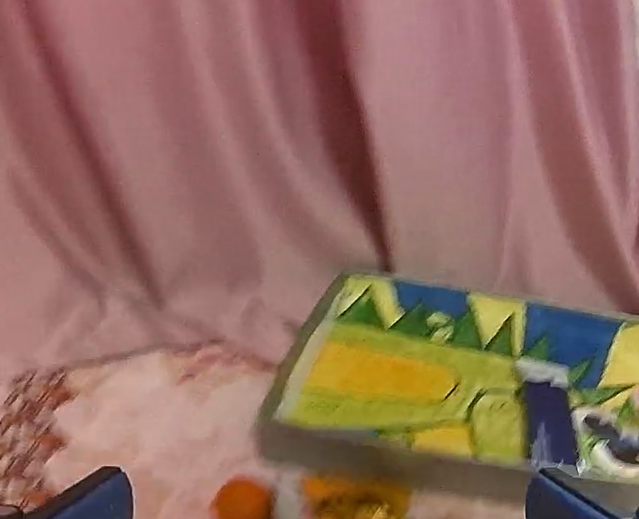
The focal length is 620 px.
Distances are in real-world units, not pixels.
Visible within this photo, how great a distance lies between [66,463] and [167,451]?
2.57 inches

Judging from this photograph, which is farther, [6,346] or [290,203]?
[290,203]

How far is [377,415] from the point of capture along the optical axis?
42.8 cm

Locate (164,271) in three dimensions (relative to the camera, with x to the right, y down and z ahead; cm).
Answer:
(-13.5, 0.9, 52.6)

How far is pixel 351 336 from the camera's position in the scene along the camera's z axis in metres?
0.532

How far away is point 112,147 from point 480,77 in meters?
0.319

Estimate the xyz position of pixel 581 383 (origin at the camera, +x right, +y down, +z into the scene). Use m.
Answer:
(0.223, 0.102, 0.483)

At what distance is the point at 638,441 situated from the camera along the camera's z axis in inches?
15.88

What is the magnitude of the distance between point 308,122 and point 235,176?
3.25 inches

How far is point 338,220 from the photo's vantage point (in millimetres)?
575

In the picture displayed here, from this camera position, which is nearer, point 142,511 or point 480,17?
point 142,511

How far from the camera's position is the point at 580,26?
1.662 feet

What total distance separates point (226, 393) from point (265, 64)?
0.921 ft

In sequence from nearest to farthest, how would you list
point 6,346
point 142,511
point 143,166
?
1. point 142,511
2. point 6,346
3. point 143,166

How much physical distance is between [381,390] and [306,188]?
7.90 inches

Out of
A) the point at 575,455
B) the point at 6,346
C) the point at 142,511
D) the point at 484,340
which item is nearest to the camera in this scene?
the point at 142,511

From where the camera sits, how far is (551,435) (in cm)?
39.7

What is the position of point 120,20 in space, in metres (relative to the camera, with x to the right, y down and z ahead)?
(-0.155, -0.190, 0.441)

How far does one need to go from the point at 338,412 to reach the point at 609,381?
9.80 inches

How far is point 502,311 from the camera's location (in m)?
0.557

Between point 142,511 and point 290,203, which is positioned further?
point 290,203

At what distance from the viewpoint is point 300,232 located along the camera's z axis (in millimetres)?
573

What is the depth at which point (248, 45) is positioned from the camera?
0.504 meters
